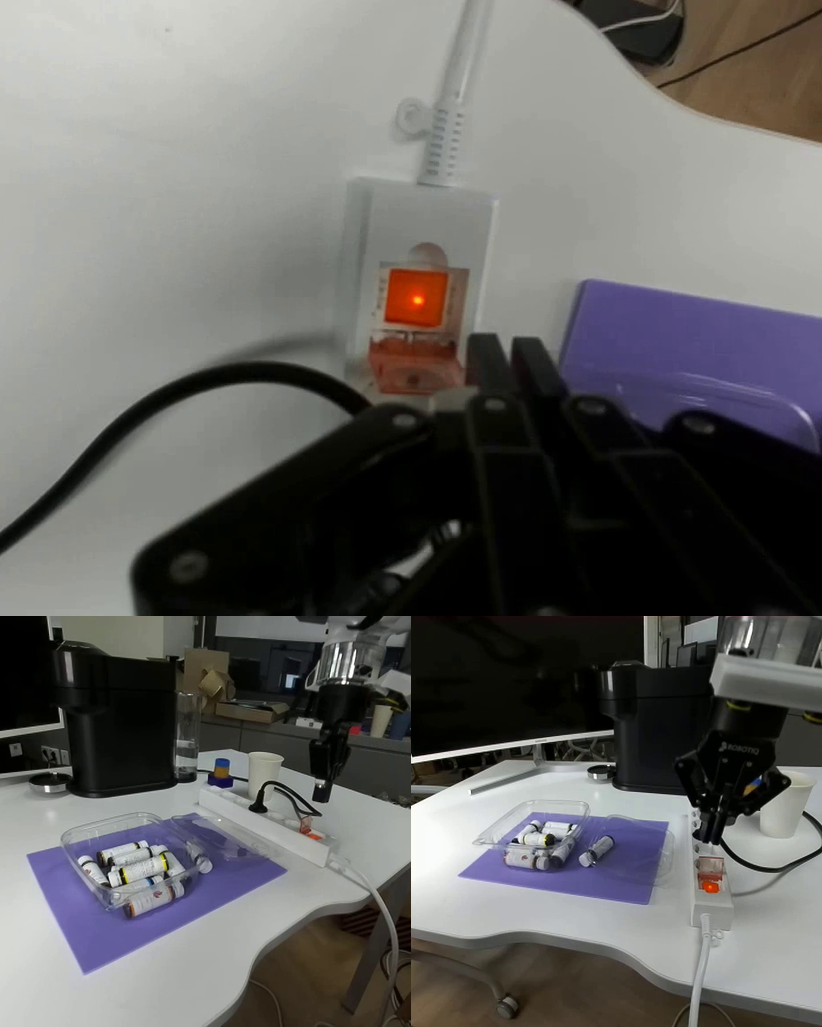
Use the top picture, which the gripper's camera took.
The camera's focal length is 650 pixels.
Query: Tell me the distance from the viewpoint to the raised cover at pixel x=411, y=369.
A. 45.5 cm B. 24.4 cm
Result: B
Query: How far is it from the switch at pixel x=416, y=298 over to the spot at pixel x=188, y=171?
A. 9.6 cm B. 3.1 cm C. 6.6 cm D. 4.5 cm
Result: A
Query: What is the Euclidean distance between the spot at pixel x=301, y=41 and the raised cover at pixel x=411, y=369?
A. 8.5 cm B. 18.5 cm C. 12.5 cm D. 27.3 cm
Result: C
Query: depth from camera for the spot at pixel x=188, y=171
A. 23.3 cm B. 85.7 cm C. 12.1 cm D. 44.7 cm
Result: A
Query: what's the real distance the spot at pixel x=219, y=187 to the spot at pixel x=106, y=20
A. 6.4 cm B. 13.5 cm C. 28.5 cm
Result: A
